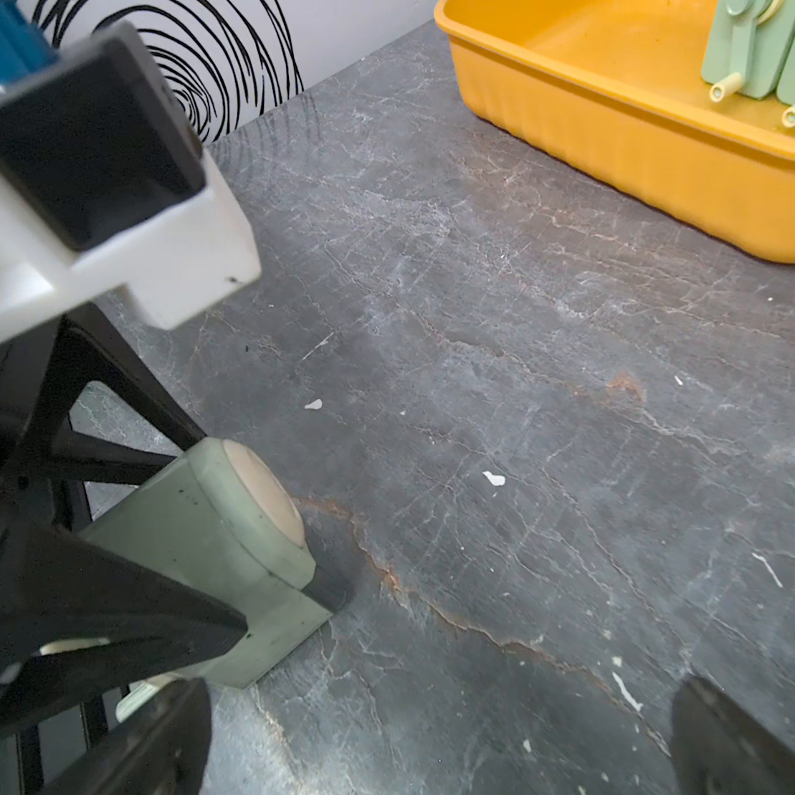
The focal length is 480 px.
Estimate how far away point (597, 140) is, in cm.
30.1
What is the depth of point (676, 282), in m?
0.277
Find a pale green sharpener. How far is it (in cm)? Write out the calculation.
Location: (741, 61)
Opposite edges: (709, 39), (785, 57)
Apparent span = √((785 − 709)² + (57 − 39)²) = 78 px
Actual span ≈ 5.1 cm
Depth = focal length × actual span ÷ apparent span = 480 × 5.1 ÷ 78 = 31.4 cm
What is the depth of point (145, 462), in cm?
19.4
